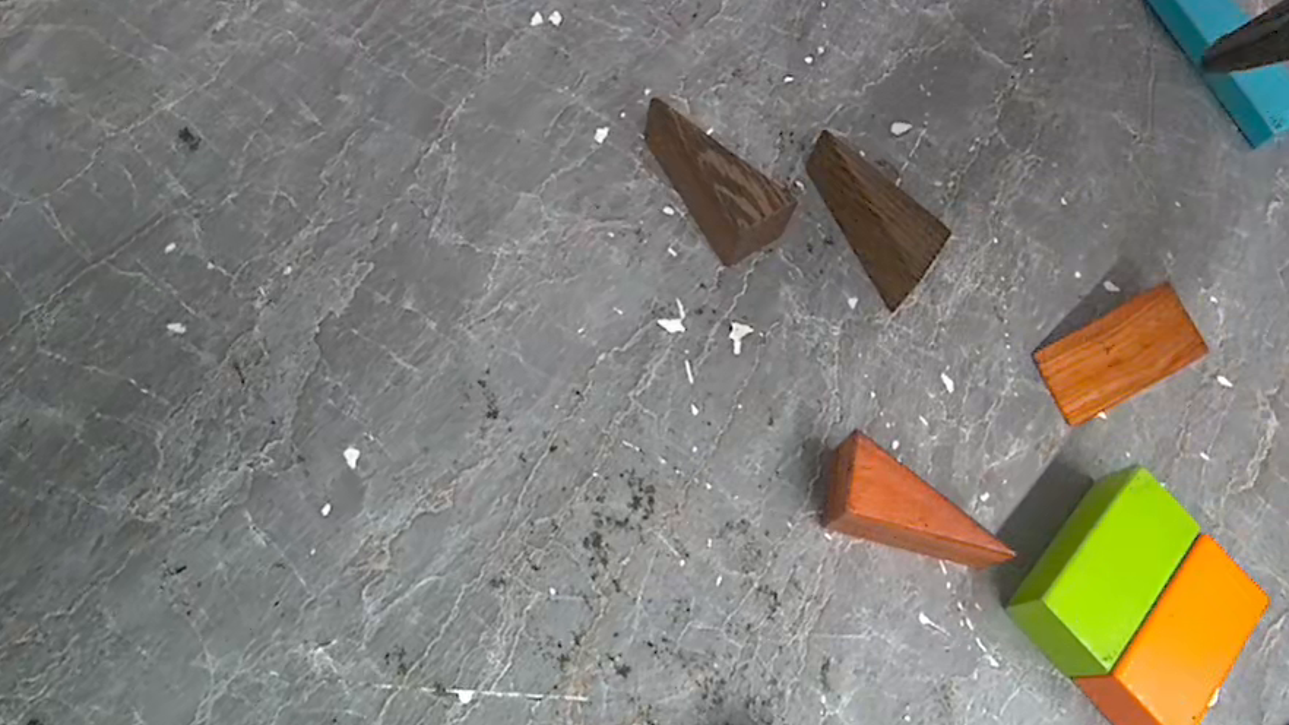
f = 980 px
**Question:** How wide is the green brick at (1099, 579), so I know how far to open the claw? Tell me briefly.
**Answer:** That'd be about 3.6 centimetres.

**Question:** How long does the green brick at (1099, 579) measure from end to end? Tell me briefly.
**Answer:** 6.6 centimetres end to end.

**Question:** Could you estimate how far the green brick at (1099, 579) is from the camera? Tell me briefly.
**Answer:** 31.8 centimetres, roughly.

